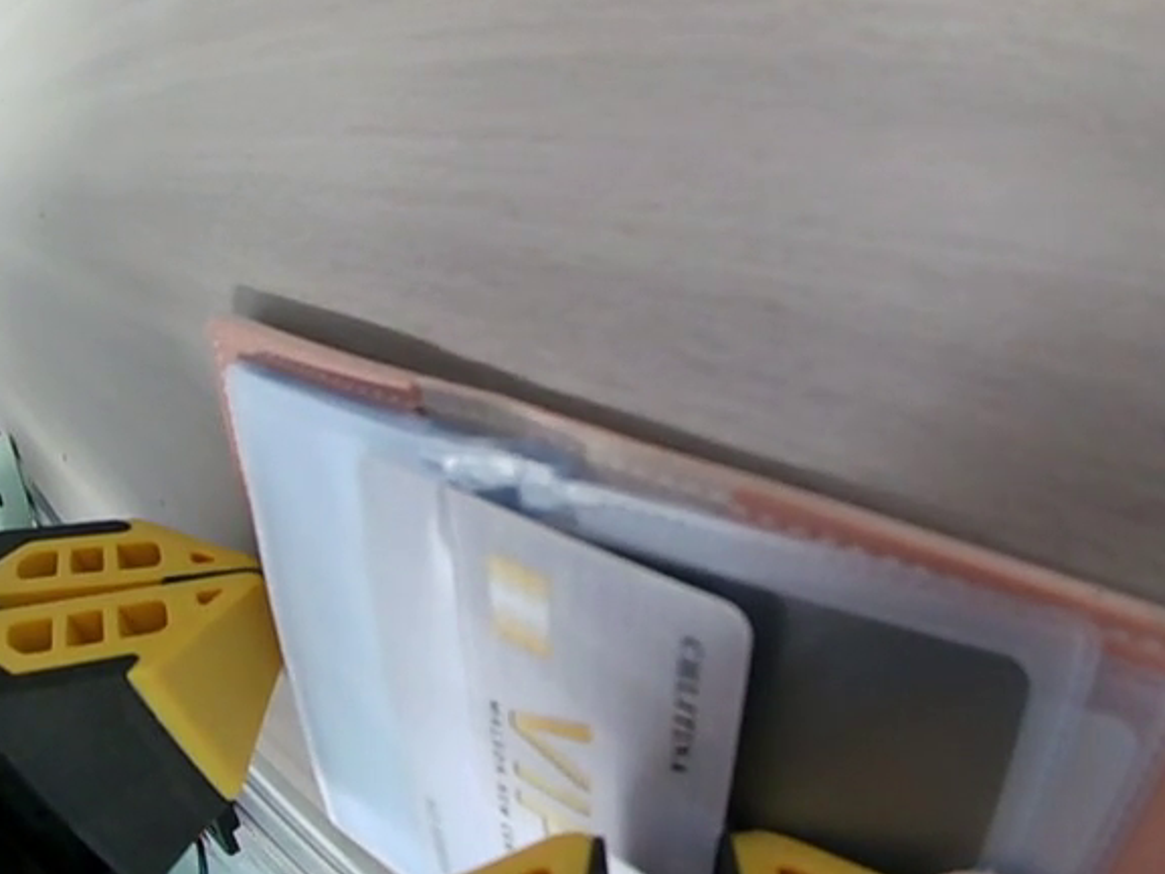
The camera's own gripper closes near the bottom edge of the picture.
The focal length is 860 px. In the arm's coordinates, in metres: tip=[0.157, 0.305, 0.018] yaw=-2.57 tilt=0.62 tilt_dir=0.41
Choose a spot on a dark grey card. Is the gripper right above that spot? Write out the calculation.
Dark grey card: pixel (876, 733)
Spot straight below the gripper: (707, 863)
Offset right in the picture ~ 0.016 m
Offset up in the picture ~ 0.024 m
Picture right, in the arm's axes = (cos(yaw), sin(yaw)) = (cos(-2.57), sin(-2.57)) = (-0.841, -0.541)
Picture up, in the arm's axes = (-sin(yaw), cos(yaw)) = (0.541, -0.841)
Move = offset right * picture right + offset up * picture up = 0.016 * (-0.841, -0.541) + 0.024 * (0.541, -0.841) = (0.000, -0.029) m
Target = tip + move = (0.157, 0.305) + (0.000, -0.029) = (0.157, 0.276) m
Distance to move = sqrt(0.000**2 + (-0.029)**2) = 0.029 m
Lined up (within 0.02 m)? 0.029 >= 0.02, so no
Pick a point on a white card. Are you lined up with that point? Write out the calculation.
White card: pixel (583, 715)
Spot straight below the gripper: (707, 863)
Offset right in the picture ~ -0.017 m
Offset up in the picture ~ 0.016 m
Picture right, in the arm's axes = (cos(yaw), sin(yaw)) = (cos(-2.57), sin(-2.57)) = (-0.841, -0.541)
Picture up, in the arm's axes = (-sin(yaw), cos(yaw)) = (0.541, -0.841)
Move = offset right * picture right + offset up * picture up = -0.017 * (-0.841, -0.541) + 0.016 * (0.541, -0.841) = (0.023, -0.004) m
Target = tip + move = (0.157, 0.305) + (0.023, -0.004) = (0.180, 0.301) m
Distance to move = sqrt(0.023**2 + (-0.004)**2) = 0.023 m
Lined up (within 0.02 m)? 0.023 >= 0.02, so no
